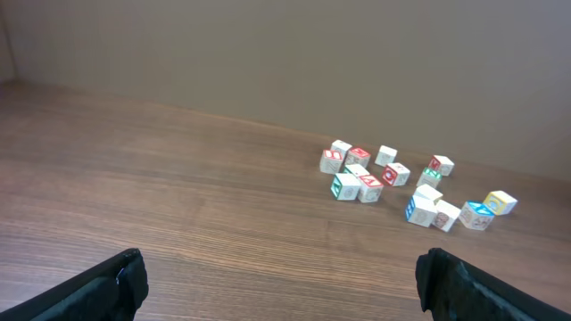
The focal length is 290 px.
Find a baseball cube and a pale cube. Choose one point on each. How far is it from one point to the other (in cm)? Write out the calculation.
Baseball cube: pixel (476, 217), depth ~ 42.4 cm
Pale cube: pixel (421, 212), depth ~ 40.7 cm
Difference across the image ~ 9.1 cm
Depth difference = 42.4 - 40.7 = 1.7 cm
Distance = sqrt(difference across the image**2 + depth difference**2) = sqrt(9.1**2 + 1.7**2) = 9.3 cm
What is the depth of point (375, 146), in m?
0.637
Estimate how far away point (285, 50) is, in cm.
55.2
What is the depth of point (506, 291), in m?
0.065
